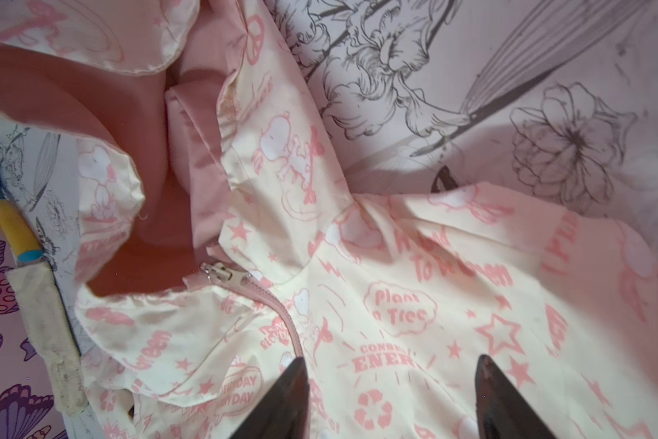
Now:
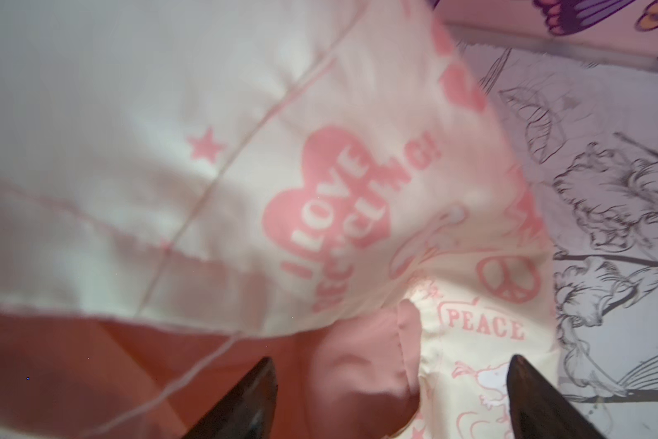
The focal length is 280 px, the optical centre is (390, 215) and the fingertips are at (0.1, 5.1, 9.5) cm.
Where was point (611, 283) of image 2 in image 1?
[427, 4]
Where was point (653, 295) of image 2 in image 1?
out of view
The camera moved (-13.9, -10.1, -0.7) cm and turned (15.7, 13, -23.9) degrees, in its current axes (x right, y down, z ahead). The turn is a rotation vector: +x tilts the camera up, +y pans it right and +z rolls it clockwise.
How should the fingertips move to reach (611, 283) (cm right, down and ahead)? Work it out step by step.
In image 1: (427, 4)
Lens distortion: small
Without the rotation = (427, 4) rotated by (-15.7, -13, 23.9) degrees = (419, 123)
Disparity in x = 419 - 611 = -192 px
Pixels from centre = 419 - 390 = 29 px
Depth = (focal length · move right - pixels from centre · move ahead) / disparity = (280 · (-13.9) - 29 · (-0.7)) / (-192) = (-3892 - (-20.3)) / (-192) = -3871.7 / (-192) = 20.2 cm
Right of the camera ≈ 16.0 cm
Down from the camera ≈ 4.6 cm
From the fingertips = (right, down, depth) - fingertips = (16.0, 4.6, 20.2) - (0.1, 5.1, 9.5) = (15.9, -0.5, 10.7) cm
Would closing now pinch that exact spot? no
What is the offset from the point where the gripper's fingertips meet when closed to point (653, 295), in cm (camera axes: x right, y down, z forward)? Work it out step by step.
In image 1: out of view, so can't triangulate
Depth by eye ≈ 19.1 cm
Right of the camera ≈ 18.0 cm
Down from the camera ≈ 5.1 cm
From the fingertips = (right, down, depth) - fingertips = (18.0, 5.1, 19.1) - (0.1, 5.1, 9.5) = (17.9, 0.0, 9.6) cm
Would closing now pinch that exact spot? no
